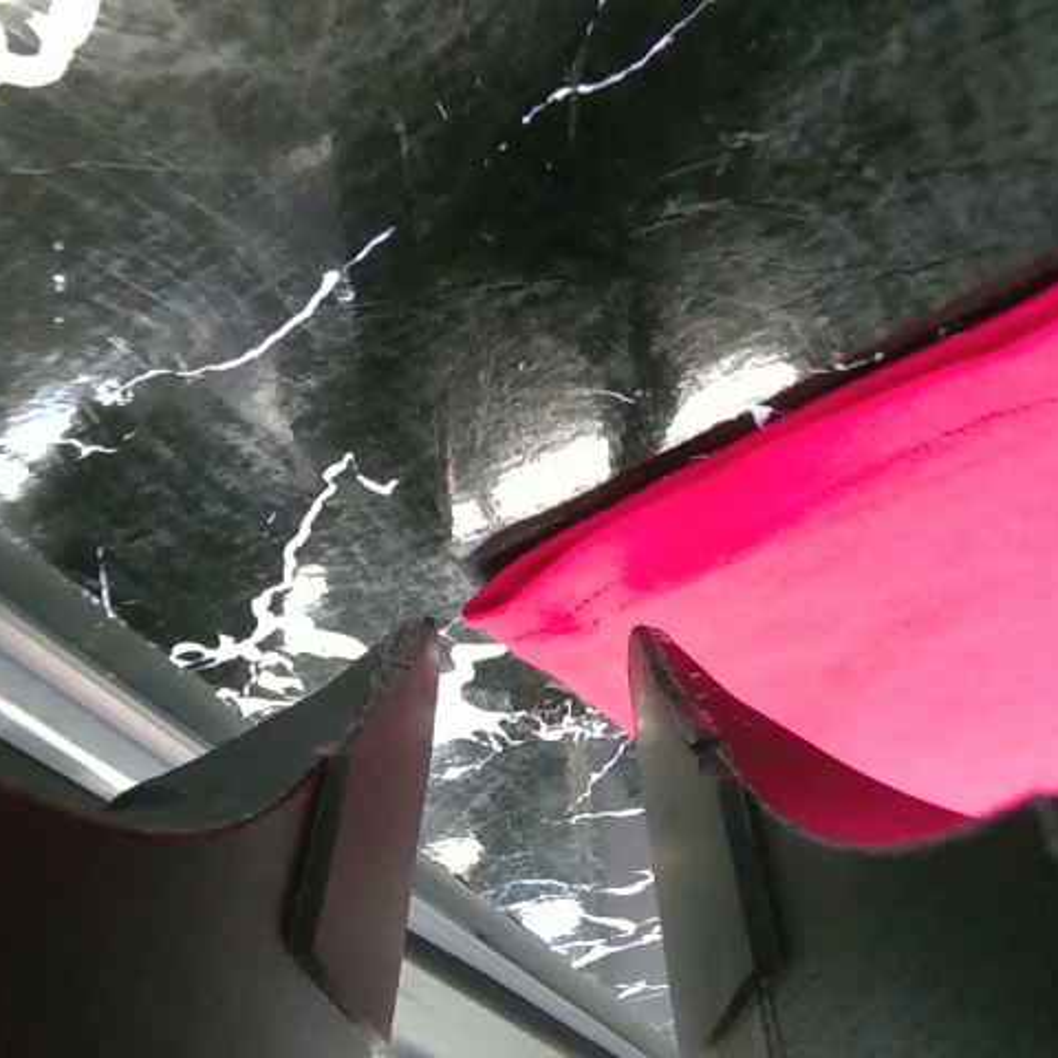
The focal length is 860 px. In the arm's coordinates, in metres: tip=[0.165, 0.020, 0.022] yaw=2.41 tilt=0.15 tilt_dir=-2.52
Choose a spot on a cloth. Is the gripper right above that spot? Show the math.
Cloth: pixel (964, 571)
Going straight down, the gripper lands at: (531, 601)
Error right in the picture ≈ 0.080 m
Error up in the picture ≈ 0.005 m
Picture right, in the arm's axes = (cos(yaw), sin(yaw)) = (cos(2.41), sin(2.41)) = (-0.744, 0.668)
Picture up, in the arm's axes = (-sin(yaw), cos(yaw)) = (-0.668, -0.744)
Move = error right × picture right + error up × picture up = 0.080 × (-0.744, 0.668) + 0.005 × (-0.668, -0.744) = (-0.063, 0.050) m
Target = tip + move = (0.165, 0.020) + (-0.063, 0.050) = (0.102, 0.070) m
Distance to move = √((-0.063)² + 0.050²) = 0.080 m
Lined up (within 0.02 m)? 0.080 ≥ 0.02, so no
